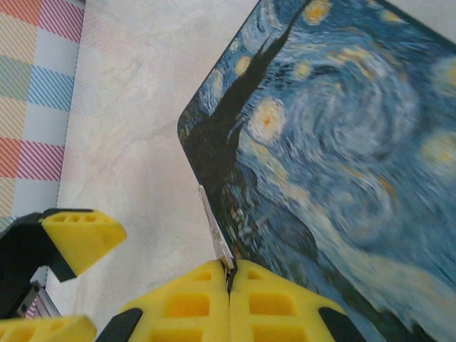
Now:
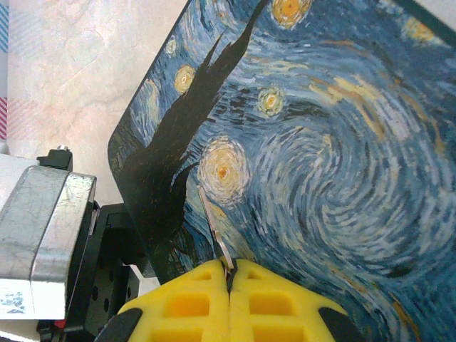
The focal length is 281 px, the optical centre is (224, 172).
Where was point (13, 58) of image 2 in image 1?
[73, 114]
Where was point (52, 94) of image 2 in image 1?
[104, 137]
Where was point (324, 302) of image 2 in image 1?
on the gripper
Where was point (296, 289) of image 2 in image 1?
on the gripper
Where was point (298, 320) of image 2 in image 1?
on the gripper
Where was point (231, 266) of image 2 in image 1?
on the gripper
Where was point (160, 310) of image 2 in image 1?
on the gripper
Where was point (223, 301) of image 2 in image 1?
on the gripper
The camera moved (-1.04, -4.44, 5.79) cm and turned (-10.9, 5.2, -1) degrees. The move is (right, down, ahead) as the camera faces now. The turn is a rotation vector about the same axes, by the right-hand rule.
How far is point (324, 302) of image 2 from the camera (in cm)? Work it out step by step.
Match in image 1: it moves with the camera, so can't triangulate
Depth by eye ≈ 6.5 cm
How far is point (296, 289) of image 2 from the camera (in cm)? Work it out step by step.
Match in image 1: it moves with the camera, so can't triangulate
Depth by eye ≈ 7.1 cm
